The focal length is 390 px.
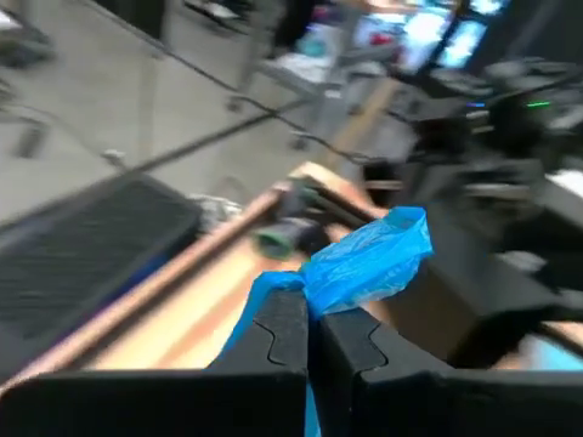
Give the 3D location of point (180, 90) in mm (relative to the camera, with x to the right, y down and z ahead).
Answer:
(-798, -918, 2795)

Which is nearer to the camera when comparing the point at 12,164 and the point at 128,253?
the point at 128,253

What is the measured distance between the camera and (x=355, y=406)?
6.5 cm

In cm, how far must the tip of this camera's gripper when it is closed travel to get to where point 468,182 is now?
33.5

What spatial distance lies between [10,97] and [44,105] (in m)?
0.16

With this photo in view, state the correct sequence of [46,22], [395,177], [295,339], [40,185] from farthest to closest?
[46,22] → [40,185] → [395,177] → [295,339]

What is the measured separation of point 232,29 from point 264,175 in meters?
2.34

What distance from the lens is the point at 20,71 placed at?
88.88 inches

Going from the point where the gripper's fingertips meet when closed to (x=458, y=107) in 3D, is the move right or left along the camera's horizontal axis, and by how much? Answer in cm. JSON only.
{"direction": "right", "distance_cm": 16.1}

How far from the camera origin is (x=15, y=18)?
7.622ft

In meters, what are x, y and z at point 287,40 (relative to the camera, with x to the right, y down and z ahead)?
(-0.035, -1.366, 3.029)

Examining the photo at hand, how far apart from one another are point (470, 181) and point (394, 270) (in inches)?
13.20

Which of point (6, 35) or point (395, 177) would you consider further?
point (6, 35)

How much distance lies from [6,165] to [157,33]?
1970 millimetres

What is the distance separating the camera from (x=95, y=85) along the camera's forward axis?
8.004 ft

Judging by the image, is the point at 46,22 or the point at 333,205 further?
the point at 46,22

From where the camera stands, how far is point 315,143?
2899 millimetres

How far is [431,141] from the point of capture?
0.43 m

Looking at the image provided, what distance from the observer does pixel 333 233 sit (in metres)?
0.81

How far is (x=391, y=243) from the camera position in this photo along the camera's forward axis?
100mm

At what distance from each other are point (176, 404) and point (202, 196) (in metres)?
2.02

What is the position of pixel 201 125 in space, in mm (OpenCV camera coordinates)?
(-587, -600, 2531)

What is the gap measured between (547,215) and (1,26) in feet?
9.35

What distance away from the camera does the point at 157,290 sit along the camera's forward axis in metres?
0.55

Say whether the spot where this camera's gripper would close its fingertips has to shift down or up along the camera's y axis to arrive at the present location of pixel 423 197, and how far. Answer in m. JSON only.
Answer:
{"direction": "up", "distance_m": 0.041}

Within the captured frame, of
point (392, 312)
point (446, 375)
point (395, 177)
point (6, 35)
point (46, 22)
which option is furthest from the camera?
point (46, 22)

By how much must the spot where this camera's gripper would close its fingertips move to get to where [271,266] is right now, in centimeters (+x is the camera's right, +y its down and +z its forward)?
(-4.1, 6.4, 58.1)
